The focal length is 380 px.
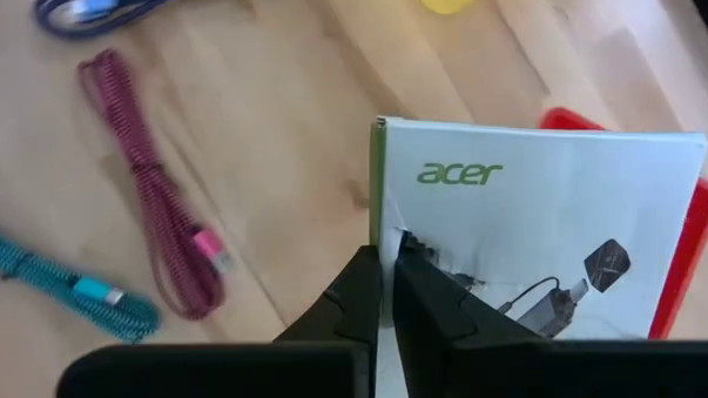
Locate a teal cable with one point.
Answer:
(63,287)

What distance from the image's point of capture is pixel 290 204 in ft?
0.80

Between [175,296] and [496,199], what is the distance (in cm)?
20.6

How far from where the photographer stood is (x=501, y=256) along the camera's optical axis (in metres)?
0.11

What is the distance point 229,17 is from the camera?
0.24m

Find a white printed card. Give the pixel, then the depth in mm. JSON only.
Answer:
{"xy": [533, 228], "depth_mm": 105}

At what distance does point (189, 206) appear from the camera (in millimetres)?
236

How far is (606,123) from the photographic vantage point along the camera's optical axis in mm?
263

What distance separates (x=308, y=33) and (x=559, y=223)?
19.9 cm

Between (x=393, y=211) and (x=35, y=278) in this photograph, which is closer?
(x=393, y=211)

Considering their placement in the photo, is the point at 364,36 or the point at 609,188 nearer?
the point at 609,188

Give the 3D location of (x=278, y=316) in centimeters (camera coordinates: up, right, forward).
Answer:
(-7.4, -4.7, 24.0)

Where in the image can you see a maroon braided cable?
(159, 243)

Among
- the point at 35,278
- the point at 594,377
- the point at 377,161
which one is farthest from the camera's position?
the point at 35,278

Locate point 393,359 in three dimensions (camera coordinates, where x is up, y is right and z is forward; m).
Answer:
(-0.044, 0.011, 0.104)

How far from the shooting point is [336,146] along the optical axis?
0.25m

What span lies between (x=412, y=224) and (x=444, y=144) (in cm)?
2.2

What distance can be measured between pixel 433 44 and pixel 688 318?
0.26 meters

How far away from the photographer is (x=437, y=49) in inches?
9.96

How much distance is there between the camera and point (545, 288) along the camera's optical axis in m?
0.11
